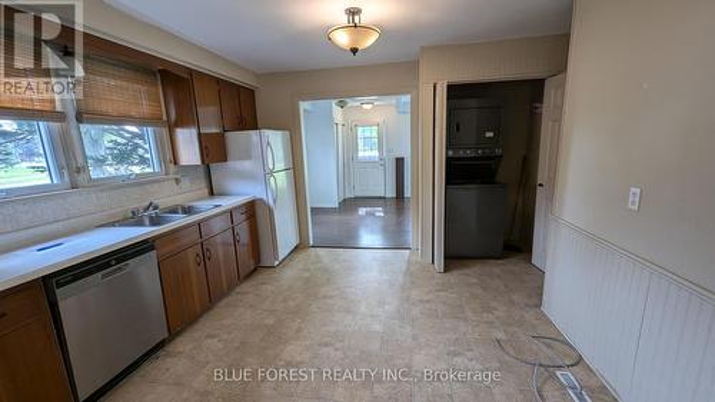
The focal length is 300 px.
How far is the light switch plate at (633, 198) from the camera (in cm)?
153.1
